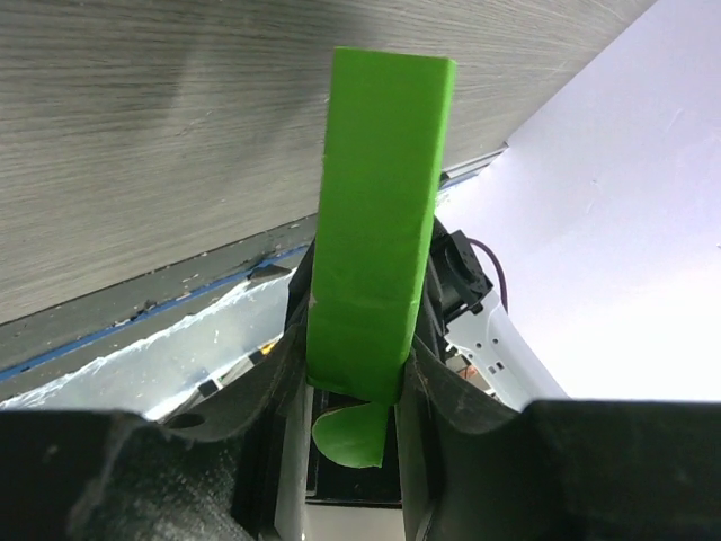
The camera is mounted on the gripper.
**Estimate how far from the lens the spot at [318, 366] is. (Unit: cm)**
11.8 cm.

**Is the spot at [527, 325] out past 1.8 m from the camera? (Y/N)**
N

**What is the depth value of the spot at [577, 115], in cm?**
Roughly 63.4 cm from the viewpoint.

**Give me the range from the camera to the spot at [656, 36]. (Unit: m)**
0.551 m, roughly.

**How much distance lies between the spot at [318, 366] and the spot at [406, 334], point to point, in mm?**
The distance is about 26 mm.

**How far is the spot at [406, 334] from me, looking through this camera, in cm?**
It's about 11.1 cm away.

